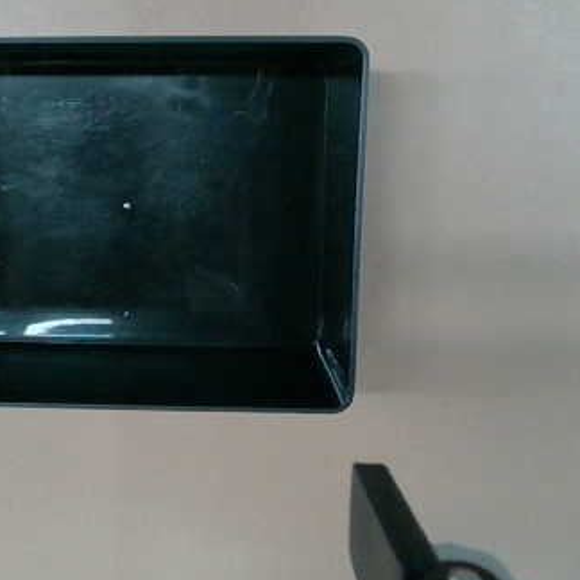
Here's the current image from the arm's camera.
1. I'm aiming for the box at (x=113, y=221): left or right from here?
left
2. Give the along-axis distance from the fingertip plane to the box at (x=113, y=221). [cm]
38.4 cm
3. I'm the arm. In my wrist camera, how far is the box at (x=113, y=221) above or below where I'm pointing in cm?
up: 2.1 cm
